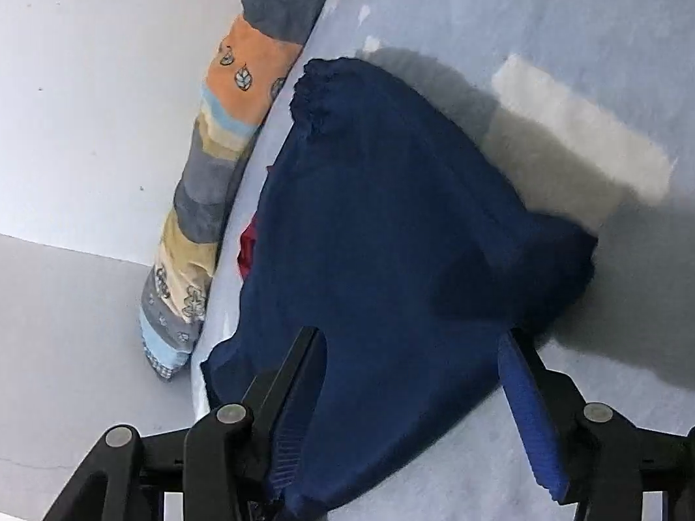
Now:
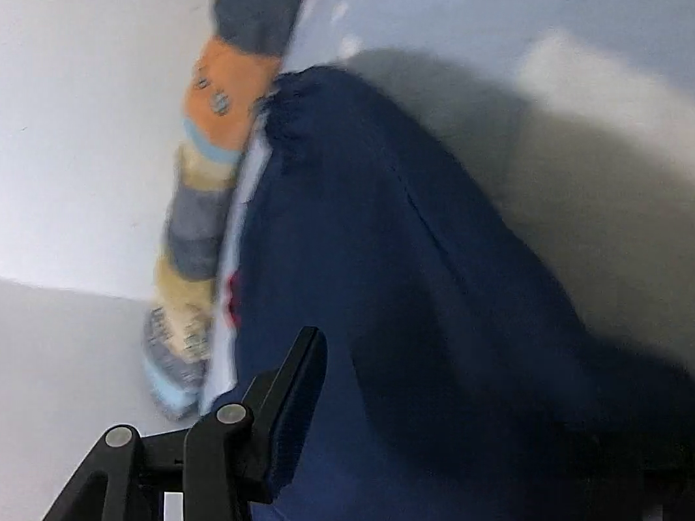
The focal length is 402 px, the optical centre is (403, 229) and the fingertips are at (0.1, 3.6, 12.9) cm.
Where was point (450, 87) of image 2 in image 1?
[447, 86]
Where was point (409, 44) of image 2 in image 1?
[419, 49]
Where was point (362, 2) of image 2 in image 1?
[383, 8]
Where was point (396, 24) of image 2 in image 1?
[410, 32]
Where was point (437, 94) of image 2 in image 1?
[438, 89]
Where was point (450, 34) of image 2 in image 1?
[453, 46]
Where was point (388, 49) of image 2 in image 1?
[403, 51]
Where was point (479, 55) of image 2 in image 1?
[471, 66]
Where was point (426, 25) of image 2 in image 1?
[435, 36]
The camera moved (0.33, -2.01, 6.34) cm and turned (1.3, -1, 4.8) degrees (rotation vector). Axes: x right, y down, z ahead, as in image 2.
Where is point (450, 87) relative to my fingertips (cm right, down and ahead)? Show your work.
Same point in image 1: (447, 86)
Lens distortion: small
Corrected for the turn = (447, 86) rotated by (-1.3, 1, -4.8) degrees = (442, 92)
Shift in x = 442 - 450 = -8 px, too small to triangulate
Depth by eye ≈ 15.1 cm
Right of the camera ≈ 1.9 cm
Down from the camera ≈ -5.6 cm
Offset = (right, down, depth) - fingertips = (1.9, -5.6, 15.1) - (0.1, 3.6, 12.9) = (1.8, -9.2, 2.2) cm
Between the fingers? no
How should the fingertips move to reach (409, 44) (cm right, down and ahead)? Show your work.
Same point in image 1: (419, 49)
Lens distortion: too large to triangulate
Depth by eye ≈ 18.7 cm
Right of the camera ≈ 0.3 cm
Down from the camera ≈ -9.4 cm
Offset = (right, down, depth) - fingertips = (0.3, -9.4, 18.7) - (0.1, 3.6, 12.9) = (0.2, -13.0, 5.8) cm
Between the fingers? no
